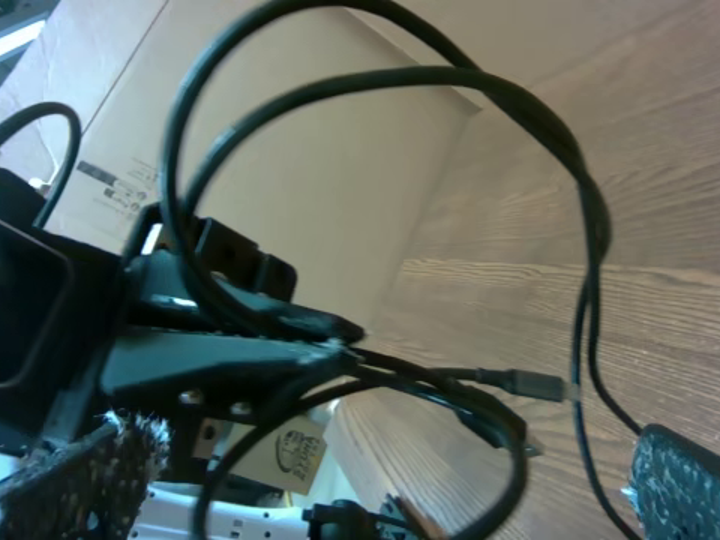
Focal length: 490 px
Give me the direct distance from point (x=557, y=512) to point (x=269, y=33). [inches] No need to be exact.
Around 38 inches.
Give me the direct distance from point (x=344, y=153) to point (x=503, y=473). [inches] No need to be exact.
Around 29 inches.
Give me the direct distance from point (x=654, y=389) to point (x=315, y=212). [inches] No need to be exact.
Around 30 inches.
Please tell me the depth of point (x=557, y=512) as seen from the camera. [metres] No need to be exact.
Depth: 0.43 metres.
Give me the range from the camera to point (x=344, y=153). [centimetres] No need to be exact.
Somewhere near 106 centimetres.
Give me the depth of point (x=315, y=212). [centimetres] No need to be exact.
The depth is 105 centimetres.
